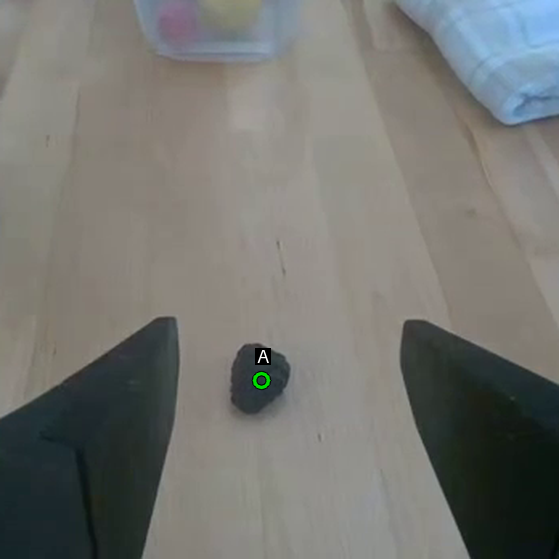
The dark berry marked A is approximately 2 centimeters in width.
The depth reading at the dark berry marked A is 21 centimeters.
